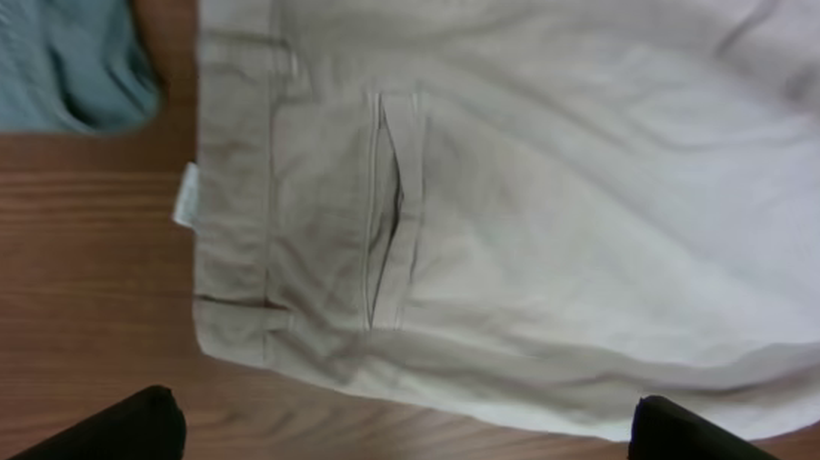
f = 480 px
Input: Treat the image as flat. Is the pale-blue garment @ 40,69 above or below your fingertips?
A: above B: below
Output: A
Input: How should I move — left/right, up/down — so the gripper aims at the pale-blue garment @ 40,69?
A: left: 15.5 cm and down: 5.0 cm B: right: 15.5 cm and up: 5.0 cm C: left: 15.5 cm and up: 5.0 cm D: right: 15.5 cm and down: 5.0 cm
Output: C
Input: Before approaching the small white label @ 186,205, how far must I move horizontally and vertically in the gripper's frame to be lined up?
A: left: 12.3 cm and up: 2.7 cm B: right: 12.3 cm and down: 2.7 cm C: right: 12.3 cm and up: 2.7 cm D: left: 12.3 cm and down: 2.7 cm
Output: D
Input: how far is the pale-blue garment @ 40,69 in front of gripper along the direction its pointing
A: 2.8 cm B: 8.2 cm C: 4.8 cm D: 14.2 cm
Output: D
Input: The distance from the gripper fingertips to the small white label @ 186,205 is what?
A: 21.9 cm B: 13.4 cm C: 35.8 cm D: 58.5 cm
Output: A
